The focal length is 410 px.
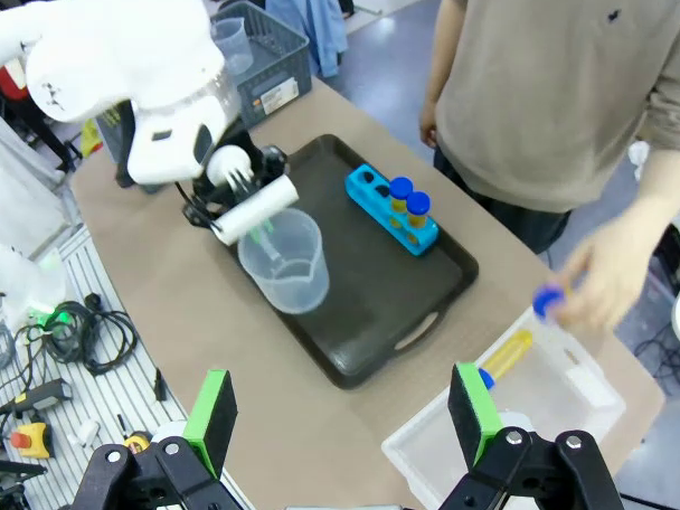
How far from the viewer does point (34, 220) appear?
1.642 meters

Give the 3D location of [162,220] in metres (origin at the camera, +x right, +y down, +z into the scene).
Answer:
(-0.345, -0.067, 0.739)

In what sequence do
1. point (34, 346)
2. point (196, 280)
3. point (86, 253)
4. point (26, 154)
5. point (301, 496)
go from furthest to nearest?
point (26, 154) → point (86, 253) → point (34, 346) → point (196, 280) → point (301, 496)

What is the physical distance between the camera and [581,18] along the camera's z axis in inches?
14.98

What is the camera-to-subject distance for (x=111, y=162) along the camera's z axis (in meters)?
0.831

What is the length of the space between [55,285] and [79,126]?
1939 millimetres

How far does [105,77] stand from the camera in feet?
0.872

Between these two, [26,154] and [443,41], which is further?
[26,154]

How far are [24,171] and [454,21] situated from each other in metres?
2.063

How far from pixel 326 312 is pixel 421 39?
2.239m

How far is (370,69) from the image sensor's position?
2.167 meters

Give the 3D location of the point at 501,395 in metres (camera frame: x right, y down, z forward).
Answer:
(0.237, 0.205, 0.540)

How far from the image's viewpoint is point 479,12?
0.499 meters

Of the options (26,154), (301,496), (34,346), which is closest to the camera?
(301,496)

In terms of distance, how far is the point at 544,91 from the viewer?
1.639 ft

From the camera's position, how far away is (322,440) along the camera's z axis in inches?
21.51

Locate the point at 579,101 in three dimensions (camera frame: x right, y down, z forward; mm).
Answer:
(338, -217, 475)

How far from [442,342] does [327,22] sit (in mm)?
1663

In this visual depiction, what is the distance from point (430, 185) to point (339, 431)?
17.28 inches

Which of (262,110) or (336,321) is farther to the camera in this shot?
(262,110)

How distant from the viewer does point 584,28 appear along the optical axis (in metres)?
0.387

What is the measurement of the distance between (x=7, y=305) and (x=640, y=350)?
2.133 m

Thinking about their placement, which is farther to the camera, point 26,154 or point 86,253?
point 26,154
